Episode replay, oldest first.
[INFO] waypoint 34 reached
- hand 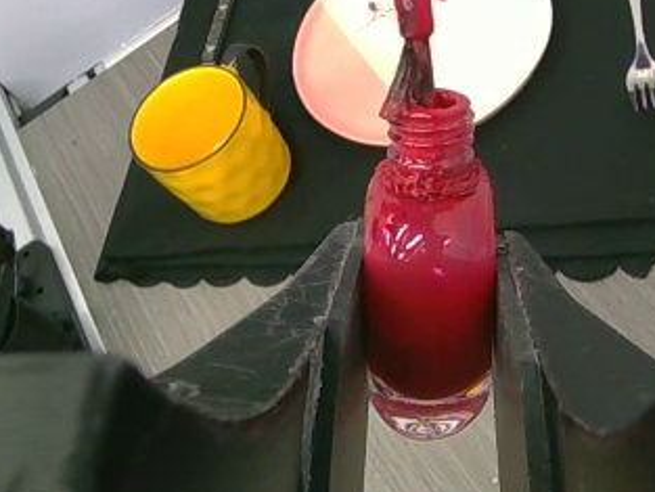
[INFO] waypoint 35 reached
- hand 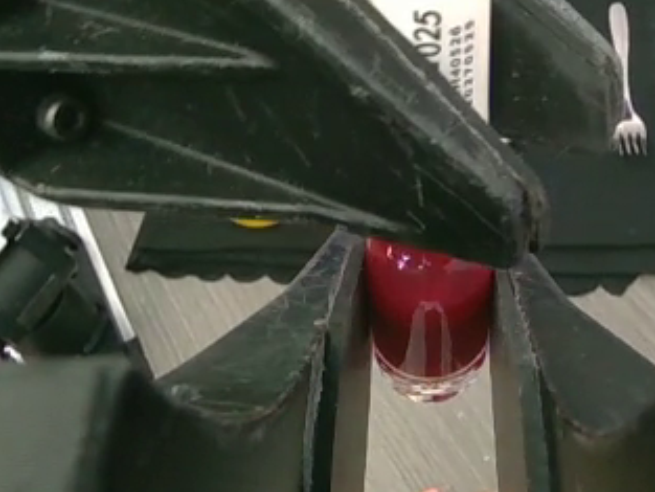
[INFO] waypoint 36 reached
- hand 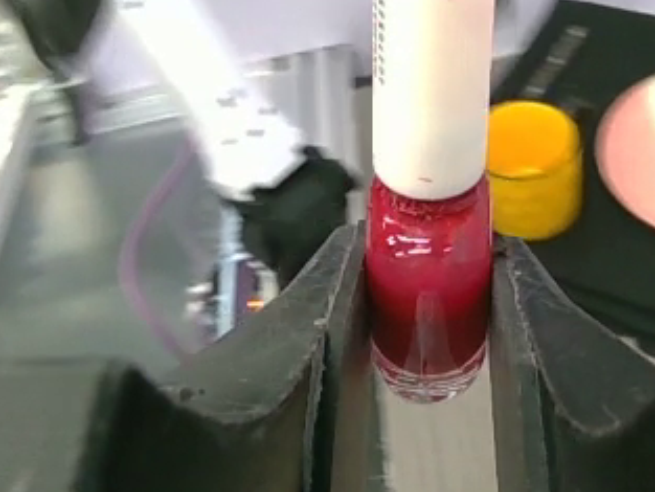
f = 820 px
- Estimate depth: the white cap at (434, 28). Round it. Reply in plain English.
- Relative to the camera, the white cap at (434, 28) sits at a depth of 0.10 meters.
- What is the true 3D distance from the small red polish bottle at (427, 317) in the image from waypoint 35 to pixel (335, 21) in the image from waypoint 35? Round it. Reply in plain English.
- The vector from the small red polish bottle at (427, 317) in the image from waypoint 35 to pixel (335, 21) in the image from waypoint 35 has a length of 0.05 meters.
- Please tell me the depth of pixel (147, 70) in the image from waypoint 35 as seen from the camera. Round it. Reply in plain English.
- Along the camera's viewing axis, pixel (147, 70) in the image from waypoint 35 is 0.11 meters out.
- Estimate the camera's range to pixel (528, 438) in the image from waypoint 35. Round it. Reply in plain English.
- The z-distance from the camera to pixel (528, 438) in the image from waypoint 35 is 0.09 meters.
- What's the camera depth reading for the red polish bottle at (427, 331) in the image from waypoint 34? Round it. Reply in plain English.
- Seen from the camera, the red polish bottle at (427, 331) in the image from waypoint 34 lies at a depth of 0.12 meters.
